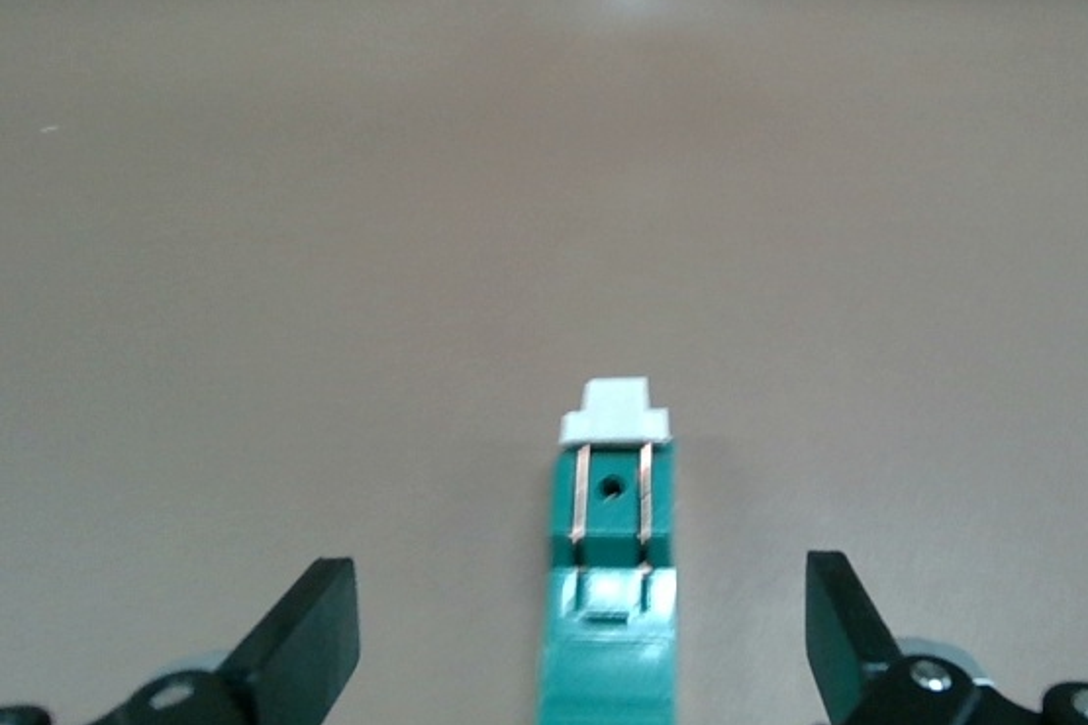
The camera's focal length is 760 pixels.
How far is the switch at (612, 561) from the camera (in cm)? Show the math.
Actual size ≈ 4.1 cm
Edges: (550, 560), (673, 562)
Size in the image = √((673 - 550)² + (562 - 560)²) = 123 px
Depth = focal length × actual size / size in the image = 760 × 4.1 / 123 = 25.3 cm
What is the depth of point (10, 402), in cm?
33.4
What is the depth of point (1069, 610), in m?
0.271
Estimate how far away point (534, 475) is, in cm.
30.8
